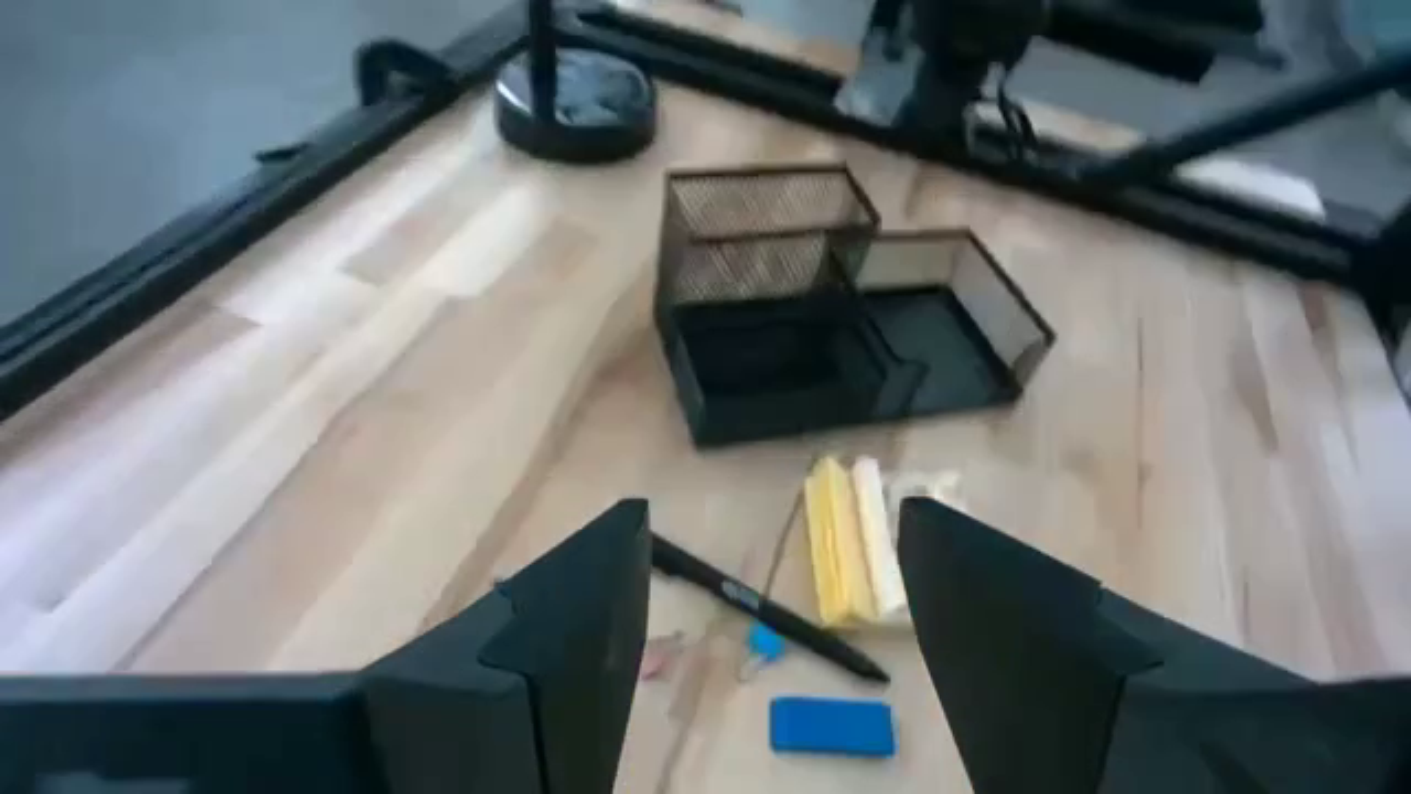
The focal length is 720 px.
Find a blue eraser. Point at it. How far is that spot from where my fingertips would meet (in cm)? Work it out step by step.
Where the fingertips would meet: pixel (778, 528), depth: about 11.0 cm
Blue eraser: pixel (816, 724), depth: about 28.8 cm
Forward = object depth - fingertip depth = 28.8 - 11.0 = 17.8 cm
Right of the fingertips: about 3.2 cm
Down from the fingertips: about 11.1 cm
Straight-line distance = sqrt(forward^2 + right^2 + down^2) = sqrt(17.8^2 + 3.2^2 + 11.1^2) = 21.2 cm
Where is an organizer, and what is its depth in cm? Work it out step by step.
Position in the image: (841, 323)
Opposite edges: (655, 314), (1000, 267)
Apparent size = sqrt((1000 - 655)^2 + (314 - 267)^2) = 348 px
Physical size: about 21.9 cm
Depth = focal length * physical size / apparent size = 720 * 21.9 / 348 = 45.3 cm
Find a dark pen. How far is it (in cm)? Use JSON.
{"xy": [673, 561], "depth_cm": 32.6}
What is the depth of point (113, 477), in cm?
32.3
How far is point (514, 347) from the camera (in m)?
0.408
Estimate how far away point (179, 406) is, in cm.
35.2
